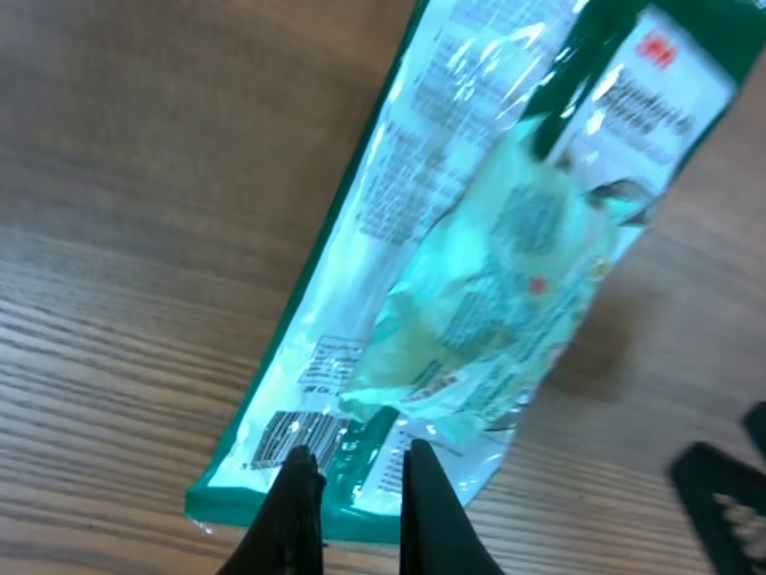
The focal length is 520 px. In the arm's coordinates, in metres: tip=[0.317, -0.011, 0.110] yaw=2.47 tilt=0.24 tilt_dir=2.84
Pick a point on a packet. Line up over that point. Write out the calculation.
Packet: at (500, 63)
Going straight down, the gripper lands at: (310, 279)
Offset right in the image ≈ 0.069 m
Offset up in the image ≈ 0.074 m
Image right, in the arm's axes = (cos(yaw), sin(yaw)) = (cos(2.47), sin(2.47)) = (-0.783, 0.622)
Image up, in the arm's axes = (-sin(yaw), cos(yaw)) = (-0.622, -0.783)
Move = offset right × image right + offset up × image up = 0.069 × (-0.783, 0.622) + 0.074 × (-0.622, -0.783) = (-0.100, -0.015) m
Goal = tip + move = (0.317, -0.011) + (-0.100, -0.015) = (0.217, -0.026) m
Length of the move = √((-0.100)² + (-0.015)²) = 0.101 m
Lined up already (within 0.02 m)? 0.101 ≥ 0.02, so no
